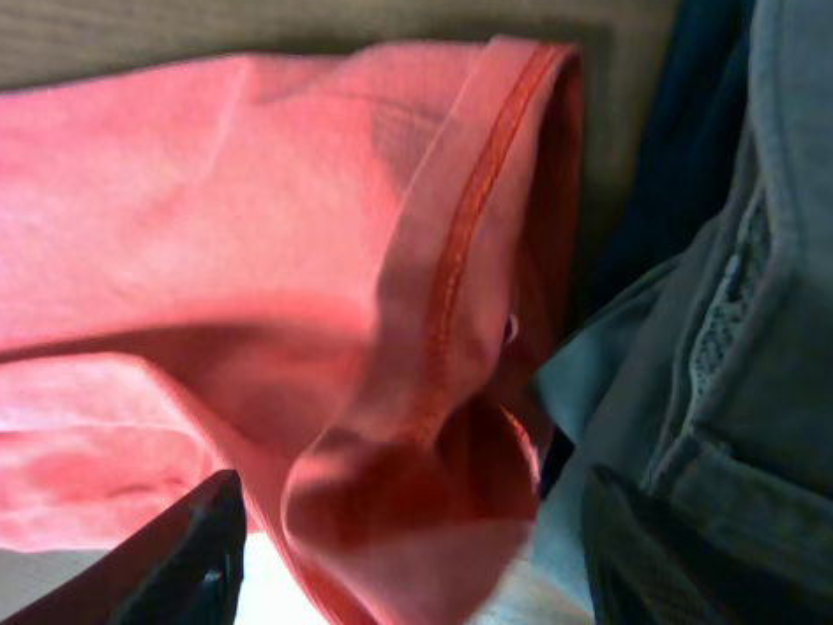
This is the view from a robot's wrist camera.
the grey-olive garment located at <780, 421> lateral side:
right
